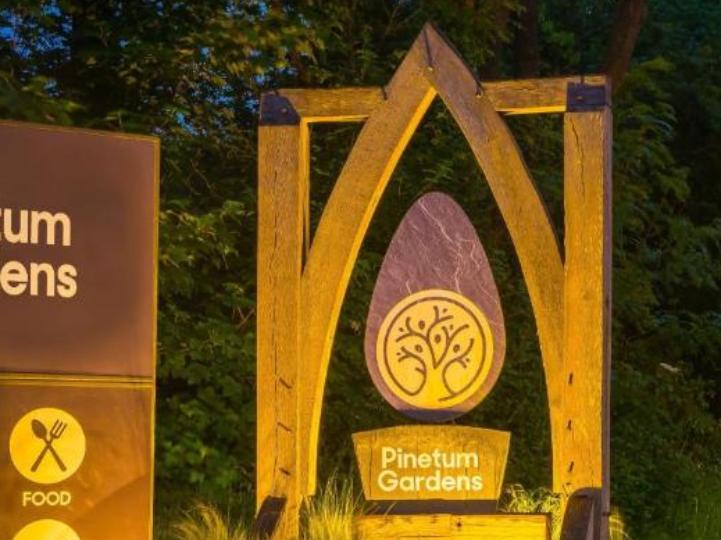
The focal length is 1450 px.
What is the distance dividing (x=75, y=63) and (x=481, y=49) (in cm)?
511

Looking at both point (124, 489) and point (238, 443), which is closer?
point (124, 489)

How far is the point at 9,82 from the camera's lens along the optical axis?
43.4 ft

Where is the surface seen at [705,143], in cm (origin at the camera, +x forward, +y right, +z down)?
(2939, 695, -254)

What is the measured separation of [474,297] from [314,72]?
6711mm

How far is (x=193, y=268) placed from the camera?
15.2 metres

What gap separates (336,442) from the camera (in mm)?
16268

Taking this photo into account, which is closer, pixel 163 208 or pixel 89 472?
pixel 89 472

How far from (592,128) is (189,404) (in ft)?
17.2

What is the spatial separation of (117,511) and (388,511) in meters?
1.77

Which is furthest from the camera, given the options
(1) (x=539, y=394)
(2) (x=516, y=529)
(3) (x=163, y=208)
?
(1) (x=539, y=394)

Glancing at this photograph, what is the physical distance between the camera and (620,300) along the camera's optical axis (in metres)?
18.0

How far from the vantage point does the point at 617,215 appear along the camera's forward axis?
17.1m

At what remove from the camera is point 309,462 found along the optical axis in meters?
9.83

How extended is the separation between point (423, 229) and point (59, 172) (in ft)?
7.96

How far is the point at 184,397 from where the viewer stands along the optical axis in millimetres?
14766

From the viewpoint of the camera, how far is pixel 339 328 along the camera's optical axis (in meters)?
15.6

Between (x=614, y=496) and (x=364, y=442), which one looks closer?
(x=364, y=442)

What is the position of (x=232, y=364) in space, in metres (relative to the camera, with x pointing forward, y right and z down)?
(13.71, -1.21, 0.89)

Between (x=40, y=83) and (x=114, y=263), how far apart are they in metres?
3.89

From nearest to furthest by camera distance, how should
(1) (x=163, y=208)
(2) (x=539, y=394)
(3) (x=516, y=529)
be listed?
(3) (x=516, y=529) → (1) (x=163, y=208) → (2) (x=539, y=394)

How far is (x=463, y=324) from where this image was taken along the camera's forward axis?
385 inches

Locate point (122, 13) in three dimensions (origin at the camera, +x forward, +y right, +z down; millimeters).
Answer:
(14943, -2415, -2608)
